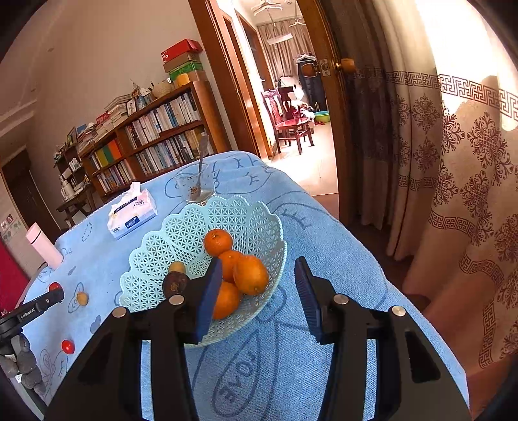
Could you tell me the width of the yellow fruit at (251, 274)?
A: 0.07 m
B: 0.13 m
C: 0.03 m
D: 0.02 m
Answer: C
I'd like to know the distance between the basket at (256, 231) and the yellow fruit at (251, 274).
A: 0.08 m
B: 0.15 m
C: 0.02 m
D: 0.04 m
Answer: A
Identify the one closer to the camera: the basket at (256, 231) or the yellow fruit at (251, 274).
A: the yellow fruit
B: the basket
Answer: A
